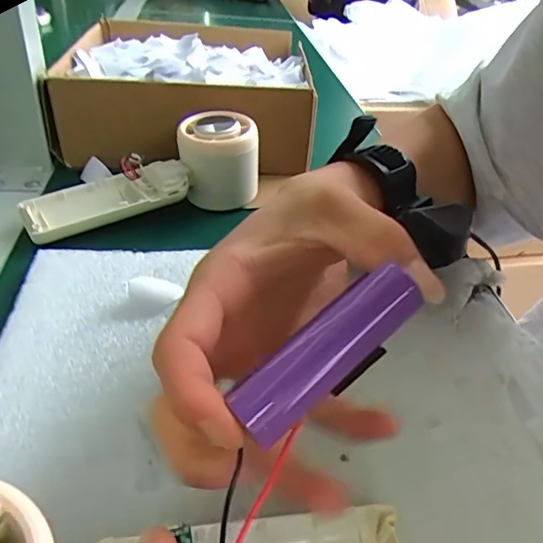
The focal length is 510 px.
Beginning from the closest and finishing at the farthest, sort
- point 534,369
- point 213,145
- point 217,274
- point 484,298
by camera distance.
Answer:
point 217,274, point 534,369, point 484,298, point 213,145

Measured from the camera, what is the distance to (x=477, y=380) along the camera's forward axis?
9.80 inches

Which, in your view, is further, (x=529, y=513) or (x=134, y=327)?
(x=134, y=327)

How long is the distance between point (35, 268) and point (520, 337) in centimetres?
26.6

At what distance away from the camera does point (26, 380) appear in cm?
22.5

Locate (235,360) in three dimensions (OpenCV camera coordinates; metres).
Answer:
(-0.014, 0.034, 0.195)

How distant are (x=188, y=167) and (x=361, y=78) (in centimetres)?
83.9

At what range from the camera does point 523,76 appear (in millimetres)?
276

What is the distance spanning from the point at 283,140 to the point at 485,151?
147mm

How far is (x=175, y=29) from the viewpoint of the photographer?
526 millimetres

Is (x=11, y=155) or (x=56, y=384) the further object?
(x=11, y=155)

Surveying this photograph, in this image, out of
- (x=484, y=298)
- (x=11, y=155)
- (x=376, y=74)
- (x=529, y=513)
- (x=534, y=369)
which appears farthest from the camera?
(x=376, y=74)

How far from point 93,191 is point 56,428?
19.3 centimetres

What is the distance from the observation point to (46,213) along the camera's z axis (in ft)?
1.12

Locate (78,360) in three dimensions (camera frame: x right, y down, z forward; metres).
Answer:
(-0.089, 0.041, 0.238)

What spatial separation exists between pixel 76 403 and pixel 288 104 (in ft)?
0.86

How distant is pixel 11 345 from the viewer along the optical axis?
24.2 centimetres

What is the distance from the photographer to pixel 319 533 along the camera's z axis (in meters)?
0.17

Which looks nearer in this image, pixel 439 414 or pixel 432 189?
pixel 439 414

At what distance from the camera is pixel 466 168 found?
0.34 meters

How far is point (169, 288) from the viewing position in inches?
10.95

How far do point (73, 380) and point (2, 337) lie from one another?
1.88 inches

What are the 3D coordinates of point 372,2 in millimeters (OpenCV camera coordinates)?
(222, -590, 1131)
